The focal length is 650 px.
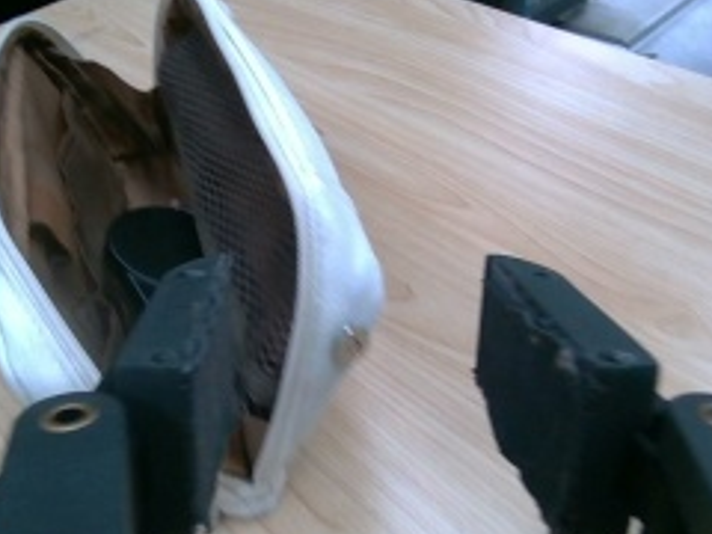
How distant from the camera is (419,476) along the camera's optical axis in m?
0.223

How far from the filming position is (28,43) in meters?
0.262

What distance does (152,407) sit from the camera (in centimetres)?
7.0

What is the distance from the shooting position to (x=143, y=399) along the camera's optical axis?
70mm

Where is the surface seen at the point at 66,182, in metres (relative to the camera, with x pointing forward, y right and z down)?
(0.243, -0.113, -0.033)

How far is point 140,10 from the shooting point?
488 mm

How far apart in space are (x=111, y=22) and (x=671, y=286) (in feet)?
1.385

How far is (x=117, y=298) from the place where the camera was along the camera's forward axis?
225 millimetres

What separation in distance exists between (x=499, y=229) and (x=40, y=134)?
202 mm

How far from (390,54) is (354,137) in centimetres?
9.4

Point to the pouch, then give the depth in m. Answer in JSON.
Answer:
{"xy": [336, 265], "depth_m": 0.164}

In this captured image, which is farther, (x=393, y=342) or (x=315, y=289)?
(x=393, y=342)

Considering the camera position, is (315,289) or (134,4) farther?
(134,4)

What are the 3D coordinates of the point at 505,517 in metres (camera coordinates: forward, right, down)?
(0.213, 0.048, 0.081)

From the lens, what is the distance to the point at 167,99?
274 millimetres

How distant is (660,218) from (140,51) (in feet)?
1.135

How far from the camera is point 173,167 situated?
33.7 cm

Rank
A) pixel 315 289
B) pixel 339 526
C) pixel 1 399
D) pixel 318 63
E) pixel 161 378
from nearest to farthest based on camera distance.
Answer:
1. pixel 161 378
2. pixel 315 289
3. pixel 339 526
4. pixel 1 399
5. pixel 318 63
